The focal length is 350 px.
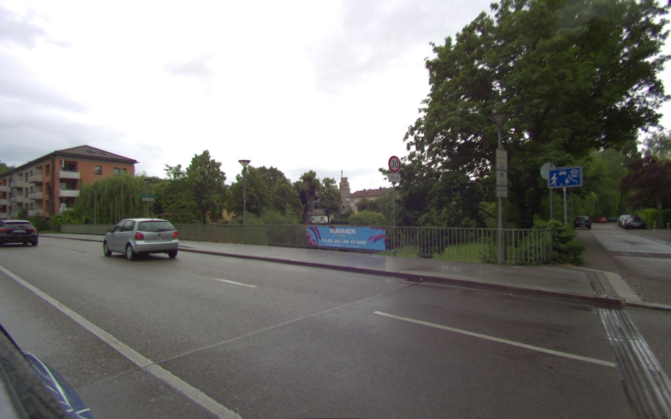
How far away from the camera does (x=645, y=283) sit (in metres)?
7.31

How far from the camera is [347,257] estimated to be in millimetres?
11865

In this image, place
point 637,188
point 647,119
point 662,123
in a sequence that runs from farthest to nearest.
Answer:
point 637,188
point 662,123
point 647,119

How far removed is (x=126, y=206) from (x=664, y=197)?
65347 millimetres

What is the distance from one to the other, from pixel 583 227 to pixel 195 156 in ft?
198

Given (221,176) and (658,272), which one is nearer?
(658,272)

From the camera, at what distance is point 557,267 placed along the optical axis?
941cm

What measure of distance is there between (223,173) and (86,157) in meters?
21.0

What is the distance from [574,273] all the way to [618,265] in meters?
2.99

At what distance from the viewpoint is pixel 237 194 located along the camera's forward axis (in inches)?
2650

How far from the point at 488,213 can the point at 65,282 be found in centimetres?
2175

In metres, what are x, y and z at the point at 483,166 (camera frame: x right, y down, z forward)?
(9.80, -2.64, 22.35)

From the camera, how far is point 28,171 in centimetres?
6230

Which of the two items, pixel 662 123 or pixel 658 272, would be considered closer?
pixel 658 272

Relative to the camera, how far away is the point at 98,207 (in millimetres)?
44037

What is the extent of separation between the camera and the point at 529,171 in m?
15.0

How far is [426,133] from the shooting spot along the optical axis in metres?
20.9

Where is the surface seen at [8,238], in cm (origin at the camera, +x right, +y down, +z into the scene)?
(-1638, 150, 1776)

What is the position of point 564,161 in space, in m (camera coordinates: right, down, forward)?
(9.48, -1.83, 14.09)

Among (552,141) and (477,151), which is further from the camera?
(477,151)

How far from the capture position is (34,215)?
56.7 metres

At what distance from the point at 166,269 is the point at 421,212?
1590cm

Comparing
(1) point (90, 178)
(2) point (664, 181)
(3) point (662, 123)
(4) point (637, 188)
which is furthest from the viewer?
(1) point (90, 178)
